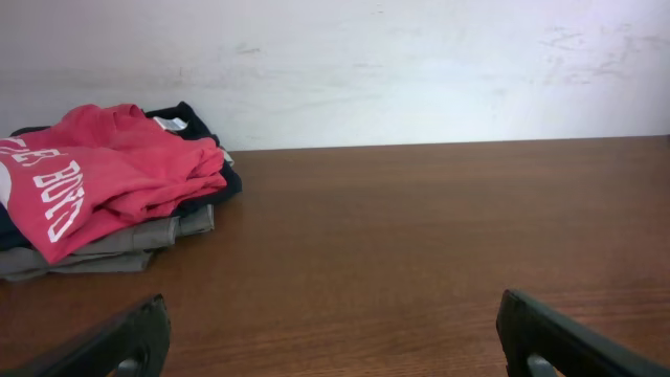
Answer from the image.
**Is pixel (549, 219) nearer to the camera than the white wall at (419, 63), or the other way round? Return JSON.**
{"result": "pixel (549, 219)"}

